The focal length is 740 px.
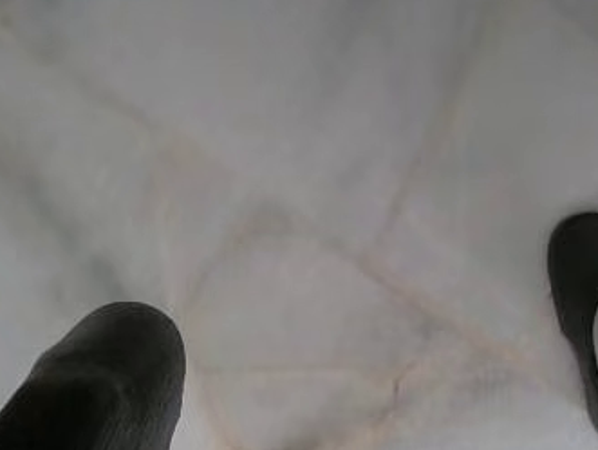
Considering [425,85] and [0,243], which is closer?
[425,85]

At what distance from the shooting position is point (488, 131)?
1.849ft

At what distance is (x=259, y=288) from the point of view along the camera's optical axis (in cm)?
60.0

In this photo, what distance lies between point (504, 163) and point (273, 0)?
0.711 feet

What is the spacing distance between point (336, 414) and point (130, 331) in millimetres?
521

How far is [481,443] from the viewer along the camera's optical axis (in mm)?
570

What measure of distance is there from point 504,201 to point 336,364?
18.5 cm

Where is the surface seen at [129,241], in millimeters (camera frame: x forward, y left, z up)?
(619, 137, -14)

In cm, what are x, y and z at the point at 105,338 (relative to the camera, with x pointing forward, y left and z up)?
(8.8, 2.3, -1.3)

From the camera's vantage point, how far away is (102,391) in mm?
77

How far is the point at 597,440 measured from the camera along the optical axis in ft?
1.813

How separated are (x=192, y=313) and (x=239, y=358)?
5.3cm

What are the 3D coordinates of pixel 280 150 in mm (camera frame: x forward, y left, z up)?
(593, 13, 57)

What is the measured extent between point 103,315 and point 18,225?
1.895 feet

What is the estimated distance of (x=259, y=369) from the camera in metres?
0.602

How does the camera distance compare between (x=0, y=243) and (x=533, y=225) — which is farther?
(x=0, y=243)

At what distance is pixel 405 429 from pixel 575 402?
0.449 ft

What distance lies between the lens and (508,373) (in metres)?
0.565

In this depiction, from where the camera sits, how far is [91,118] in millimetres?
620

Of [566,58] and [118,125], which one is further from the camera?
[118,125]

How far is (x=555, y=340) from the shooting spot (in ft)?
1.828
